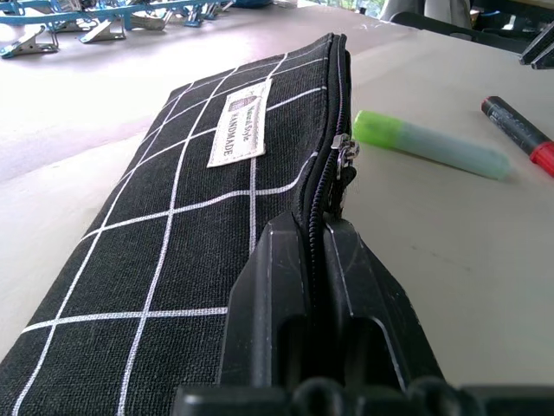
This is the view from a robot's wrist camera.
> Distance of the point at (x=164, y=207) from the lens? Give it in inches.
5.6in
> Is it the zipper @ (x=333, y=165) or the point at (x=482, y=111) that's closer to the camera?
the zipper @ (x=333, y=165)
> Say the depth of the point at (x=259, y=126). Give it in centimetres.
14.7cm
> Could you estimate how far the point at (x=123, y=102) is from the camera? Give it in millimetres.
300mm
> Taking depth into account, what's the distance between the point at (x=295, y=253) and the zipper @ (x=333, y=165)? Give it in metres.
0.042m
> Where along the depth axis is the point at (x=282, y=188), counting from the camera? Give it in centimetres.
11.7cm
